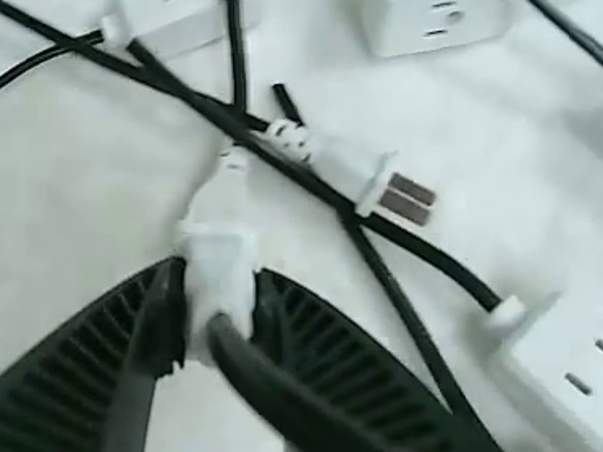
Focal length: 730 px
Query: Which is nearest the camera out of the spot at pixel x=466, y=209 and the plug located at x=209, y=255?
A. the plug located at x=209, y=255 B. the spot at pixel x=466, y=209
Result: A
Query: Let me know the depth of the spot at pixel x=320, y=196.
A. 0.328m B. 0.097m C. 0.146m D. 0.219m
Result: D
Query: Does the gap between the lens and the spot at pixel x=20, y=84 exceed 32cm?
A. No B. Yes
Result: A
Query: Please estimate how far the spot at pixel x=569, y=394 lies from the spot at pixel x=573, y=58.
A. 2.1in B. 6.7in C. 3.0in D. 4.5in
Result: D
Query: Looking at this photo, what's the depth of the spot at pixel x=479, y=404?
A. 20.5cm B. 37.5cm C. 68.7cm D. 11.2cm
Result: A
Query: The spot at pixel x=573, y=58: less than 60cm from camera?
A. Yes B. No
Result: A
